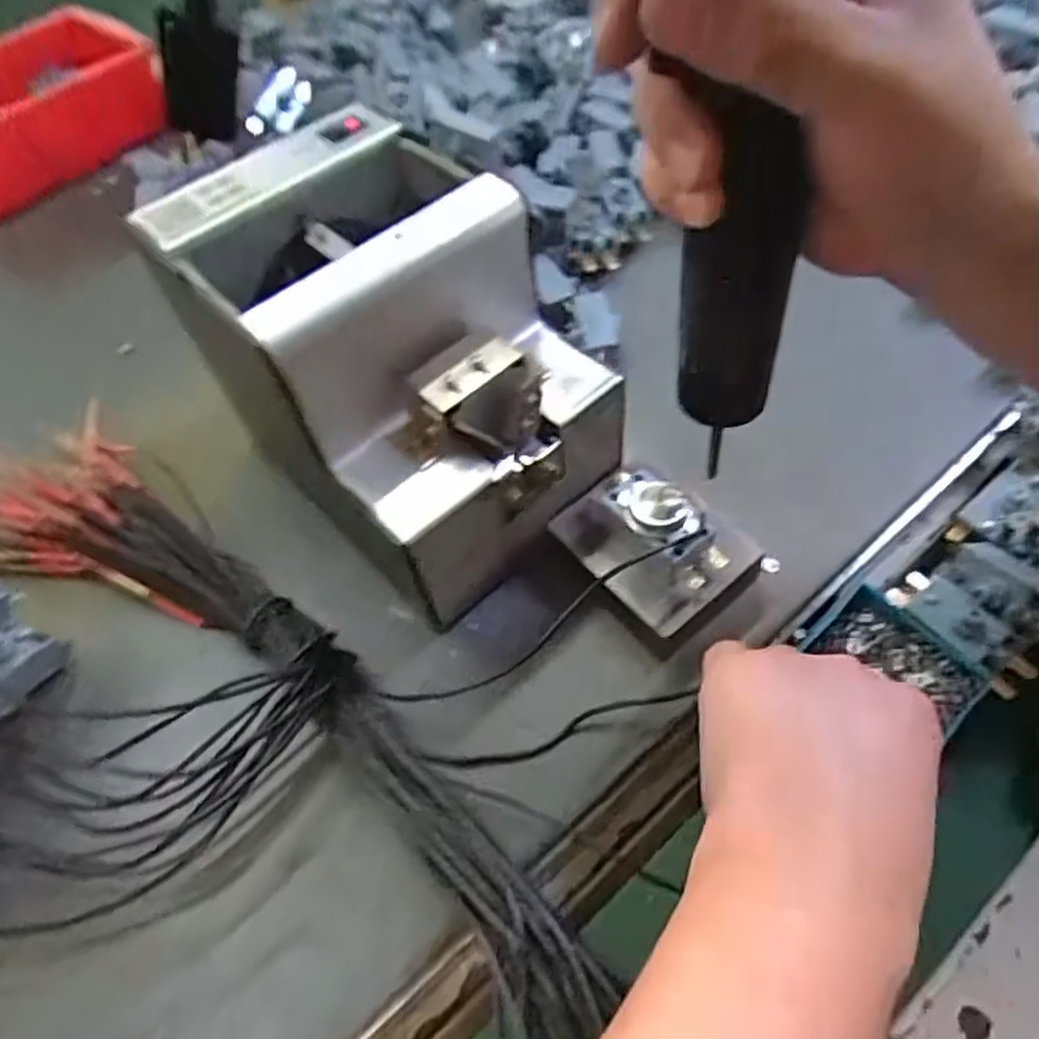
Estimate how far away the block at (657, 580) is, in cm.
33.6
